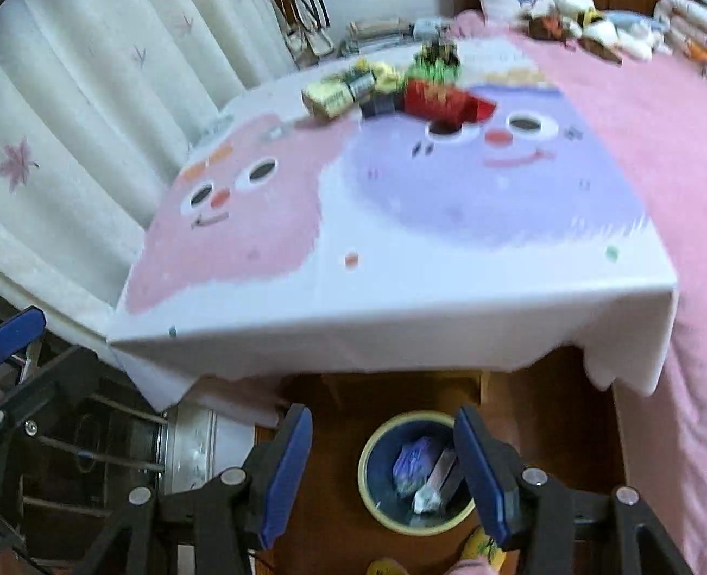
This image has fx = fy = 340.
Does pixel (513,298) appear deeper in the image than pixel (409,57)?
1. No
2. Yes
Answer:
1
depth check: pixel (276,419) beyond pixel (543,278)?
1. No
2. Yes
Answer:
2
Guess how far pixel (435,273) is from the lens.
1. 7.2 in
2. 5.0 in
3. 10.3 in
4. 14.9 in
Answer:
3
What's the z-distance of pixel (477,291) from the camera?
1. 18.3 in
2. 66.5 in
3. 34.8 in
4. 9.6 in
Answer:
4
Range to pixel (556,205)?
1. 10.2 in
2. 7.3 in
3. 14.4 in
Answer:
1
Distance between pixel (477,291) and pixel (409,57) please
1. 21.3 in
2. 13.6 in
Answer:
1
